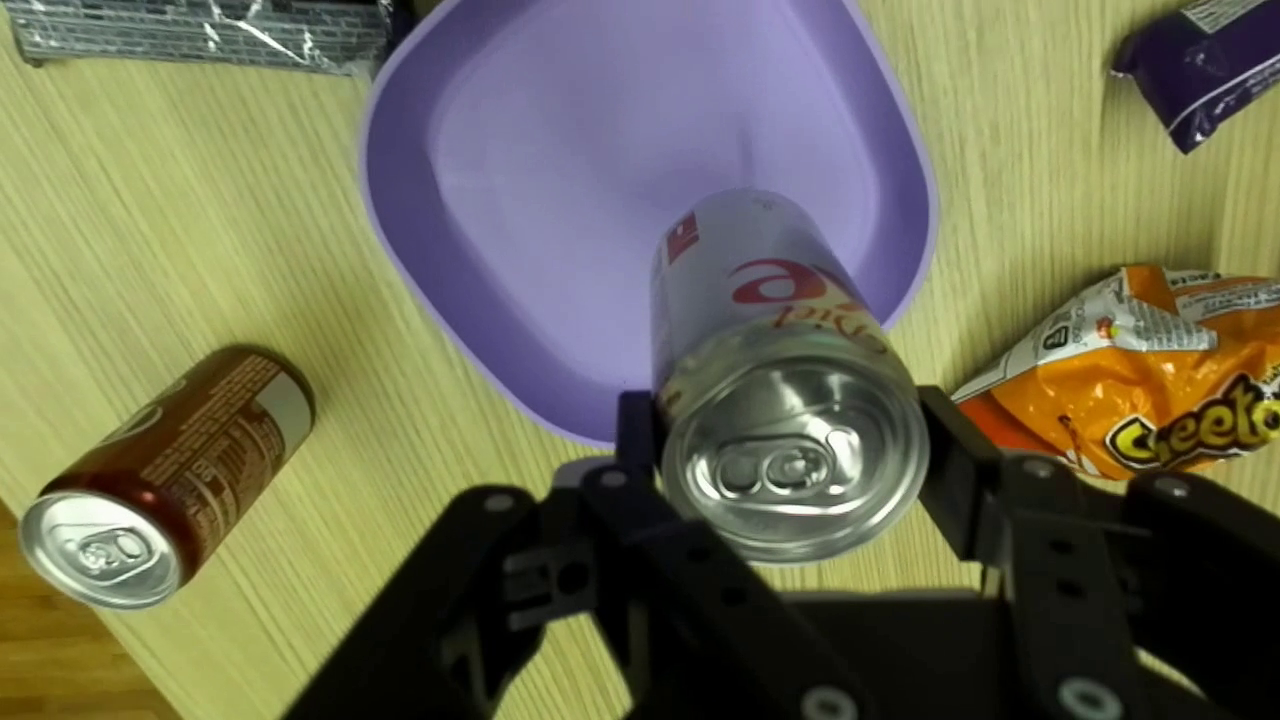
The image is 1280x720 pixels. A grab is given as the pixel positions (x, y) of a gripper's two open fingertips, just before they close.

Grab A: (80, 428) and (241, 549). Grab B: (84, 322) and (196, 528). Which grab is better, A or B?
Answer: A

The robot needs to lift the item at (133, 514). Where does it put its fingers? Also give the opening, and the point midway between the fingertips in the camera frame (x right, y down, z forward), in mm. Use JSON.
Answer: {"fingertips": [[63, 431], [244, 558]], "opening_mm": 78, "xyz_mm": [-185, 55, 276]}

